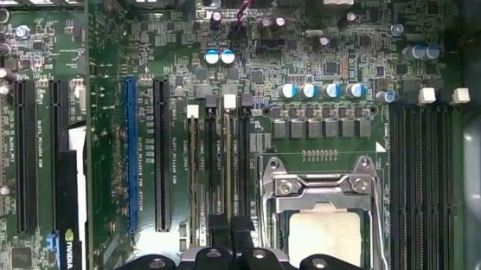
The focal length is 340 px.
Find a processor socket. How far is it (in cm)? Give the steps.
Location: (321, 215)
Edge pixels: (262, 215), (382, 216)
Size in pixels = sqrt((382 - 262)**2 + (216 - 215)**2) = 120 px
True size ~ 7.3 cm
Depth = focal length * true size / size in pixels = 340 * 7.3 / 120 = 20.7 cm
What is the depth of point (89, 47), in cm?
13.6
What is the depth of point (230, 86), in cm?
20.4
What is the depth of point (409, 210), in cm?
21.0
